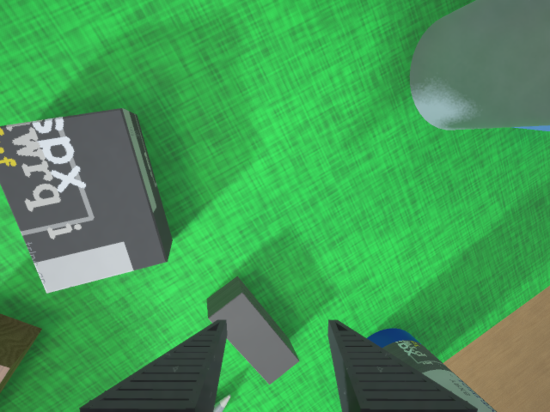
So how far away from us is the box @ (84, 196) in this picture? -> Around 126 millimetres.
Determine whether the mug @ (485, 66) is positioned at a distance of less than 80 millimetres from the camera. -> Nope.
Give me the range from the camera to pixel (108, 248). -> Around 133 millimetres.
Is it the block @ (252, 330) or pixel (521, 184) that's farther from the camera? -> Pixel (521, 184).
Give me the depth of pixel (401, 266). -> Around 222 millimetres.
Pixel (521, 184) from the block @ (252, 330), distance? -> Around 240 millimetres.
